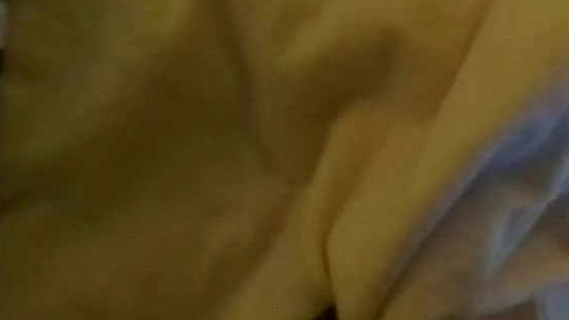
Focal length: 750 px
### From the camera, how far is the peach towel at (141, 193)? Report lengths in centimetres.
about 17.7 cm

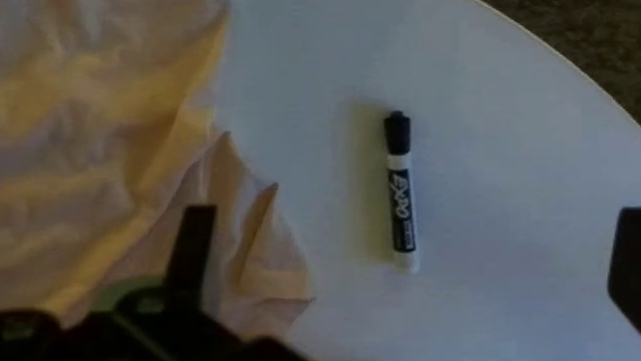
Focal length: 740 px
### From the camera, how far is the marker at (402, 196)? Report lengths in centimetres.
about 52.7 cm

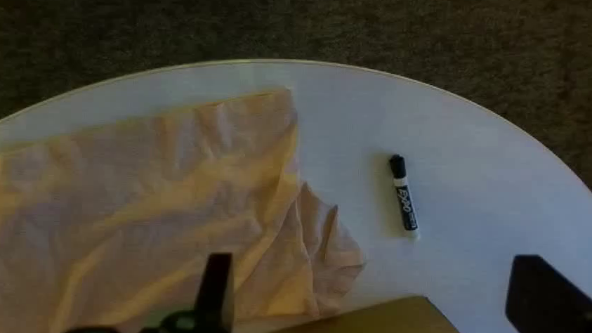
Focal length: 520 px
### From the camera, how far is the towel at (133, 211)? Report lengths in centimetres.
about 59.0 cm

